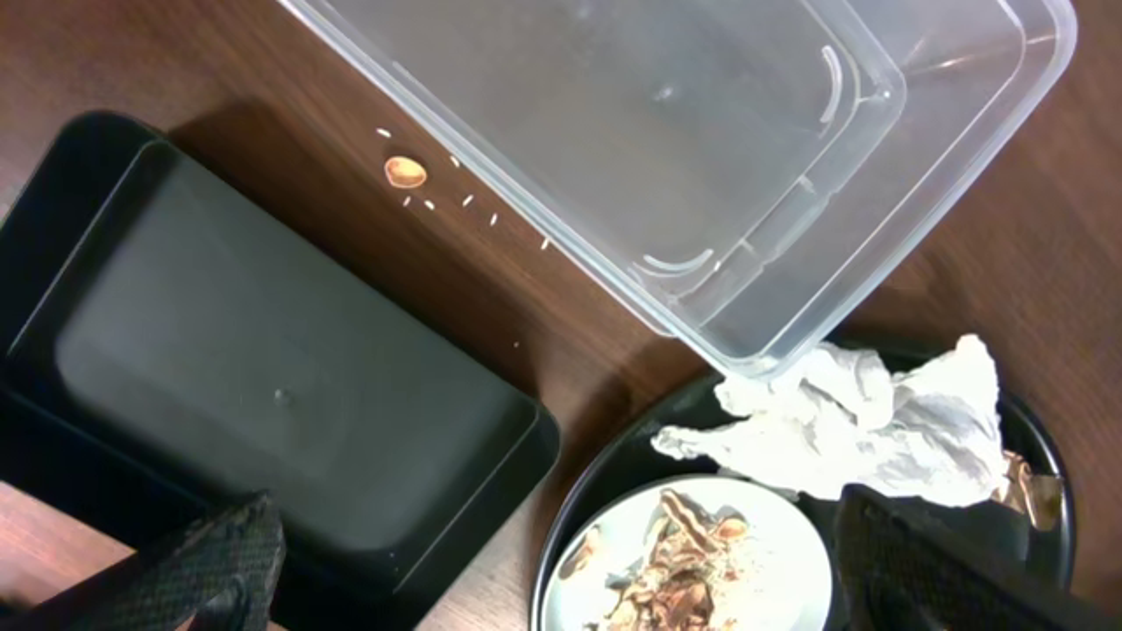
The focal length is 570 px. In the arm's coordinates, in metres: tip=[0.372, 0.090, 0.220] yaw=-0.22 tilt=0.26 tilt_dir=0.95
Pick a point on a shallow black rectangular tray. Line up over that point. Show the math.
Shallow black rectangular tray: pixel (162, 323)
Where the gripper would land: (519, 288)
Error right in the picture ≈ -0.192 m
Error up in the picture ≈ -0.017 m
Picture right, in the arm's axes = (cos(yaw), sin(yaw)) = (cos(-0.22), sin(-0.22)) = (0.976, -0.218)
Picture up, in the arm's axes = (-sin(yaw), cos(yaw)) = (0.218, 0.976)
Move = error right * picture right + error up * picture up = -0.192 * (0.976, -0.218) + (-0.017) * (0.218, 0.976) = (-0.191, 0.025) m
New position = tip + move = (0.372, 0.090) + (-0.191, 0.025) = (0.181, 0.115) m
Distance to move = sqrt((-0.191)^2 + 0.025^2) = 0.193 m
Lined up already (within 0.02 m)? 0.193 >= 0.02, so no
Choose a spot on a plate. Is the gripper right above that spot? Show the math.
Plate: pixel (784, 598)
Where the gripper would land: (519, 288)
Error right in the picture ≈ 0.171 m
Error up in the picture ≈ -0.204 m
Picture right, in the arm's axes = (cos(yaw), sin(yaw)) = (cos(-0.22), sin(-0.22)) = (0.976, -0.218)
Picture up, in the arm's axes = (-sin(yaw), cos(yaw)) = (0.218, 0.976)
Move = error right * picture right + error up * picture up = 0.171 * (0.976, -0.218) + (-0.204) * (0.218, 0.976) = (0.122, -0.236) m
New position = tip + move = (0.372, 0.090) + (0.122, -0.236) = (0.494, -0.146) m
Distance to move = sqrt(0.122^2 + (-0.236)^2) = 0.266 m
Lined up (within 0.02 m)? 0.266 >= 0.02, so no
